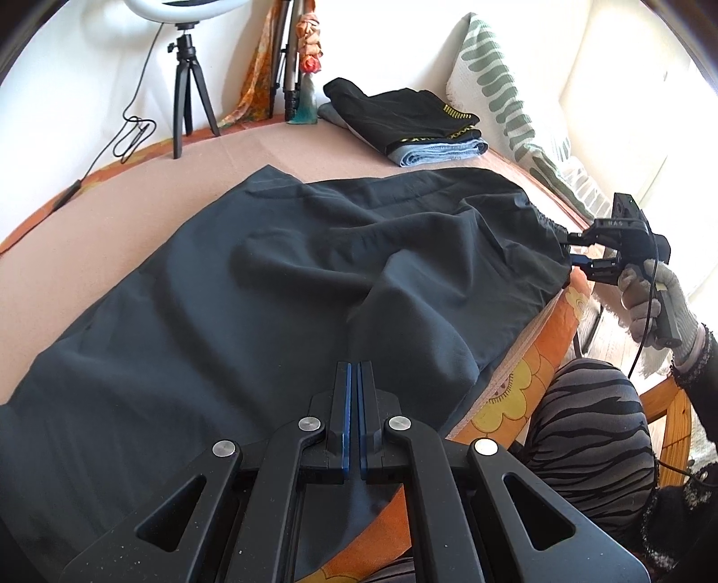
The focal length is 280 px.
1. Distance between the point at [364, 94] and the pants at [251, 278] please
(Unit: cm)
Approximately 45.4 cm.
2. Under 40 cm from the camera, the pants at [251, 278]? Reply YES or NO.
YES
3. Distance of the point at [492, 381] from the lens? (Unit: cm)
Looks like 18.4 cm.
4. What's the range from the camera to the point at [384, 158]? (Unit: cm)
About 38.1 cm from the camera.
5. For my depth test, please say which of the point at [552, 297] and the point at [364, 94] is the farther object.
That would be the point at [364, 94].
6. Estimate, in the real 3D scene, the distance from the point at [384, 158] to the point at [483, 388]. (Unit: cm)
My estimate is 34.6 cm.
